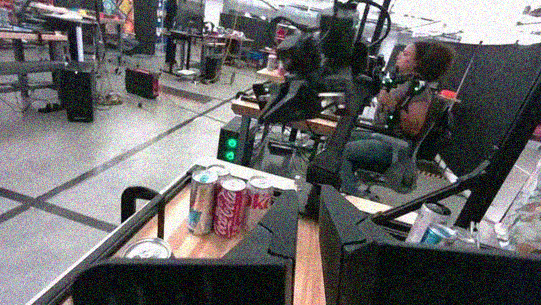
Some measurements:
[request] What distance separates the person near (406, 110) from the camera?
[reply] 6.4 feet.
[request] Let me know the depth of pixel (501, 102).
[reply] 10.2 feet.
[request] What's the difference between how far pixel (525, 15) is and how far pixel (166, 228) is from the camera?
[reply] 10.9 feet.
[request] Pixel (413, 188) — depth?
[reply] 6.6 feet.
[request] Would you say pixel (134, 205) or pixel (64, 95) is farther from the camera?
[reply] Pixel (64, 95).
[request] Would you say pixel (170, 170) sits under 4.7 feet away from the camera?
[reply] No.
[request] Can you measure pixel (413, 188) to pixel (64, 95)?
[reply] 12.1 feet.
